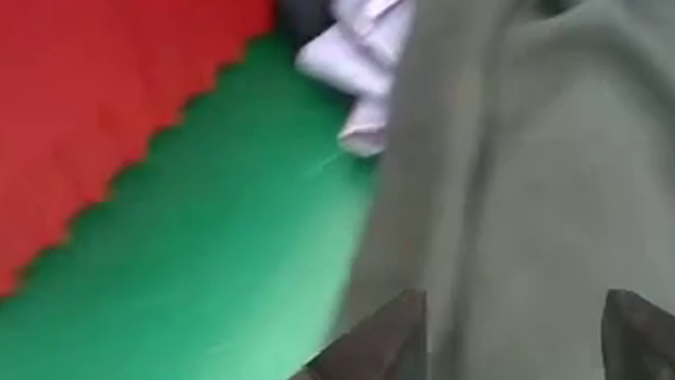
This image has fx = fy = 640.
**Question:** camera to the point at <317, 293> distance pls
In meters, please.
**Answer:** Its depth is about 0.347 meters.

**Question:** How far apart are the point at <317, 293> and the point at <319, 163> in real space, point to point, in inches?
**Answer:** That's roughly 3.4 inches.

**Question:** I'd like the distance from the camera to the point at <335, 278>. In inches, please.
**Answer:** Around 13.8 inches.

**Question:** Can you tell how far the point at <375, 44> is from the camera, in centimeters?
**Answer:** Approximately 37.2 centimeters.

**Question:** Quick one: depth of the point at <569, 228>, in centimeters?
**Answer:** Its depth is about 28.8 centimeters.

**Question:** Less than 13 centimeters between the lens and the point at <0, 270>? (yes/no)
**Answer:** No

